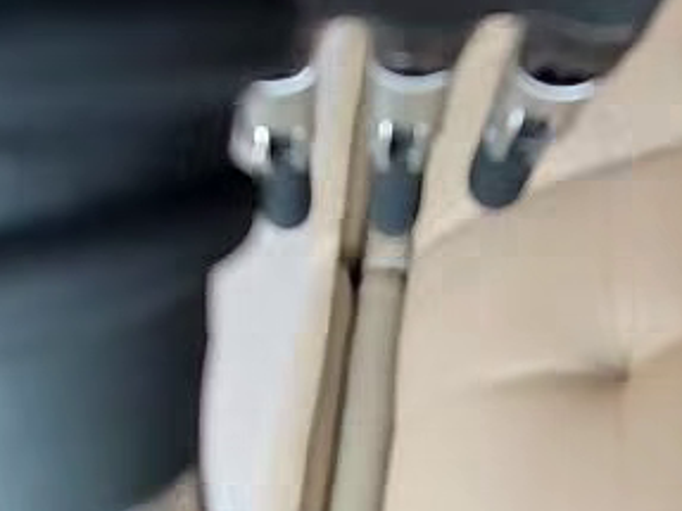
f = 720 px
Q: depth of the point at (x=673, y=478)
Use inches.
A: Roughly 18.8 inches from the viewpoint.
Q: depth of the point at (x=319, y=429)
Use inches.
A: Roughly 27.9 inches from the viewpoint.
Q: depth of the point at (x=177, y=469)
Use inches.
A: Roughly 2.9 inches from the viewpoint.
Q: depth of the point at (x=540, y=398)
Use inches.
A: Roughly 22.8 inches from the viewpoint.
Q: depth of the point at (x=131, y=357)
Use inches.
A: Roughly 2.5 inches from the viewpoint.
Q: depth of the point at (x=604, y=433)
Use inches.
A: Roughly 20.8 inches from the viewpoint.
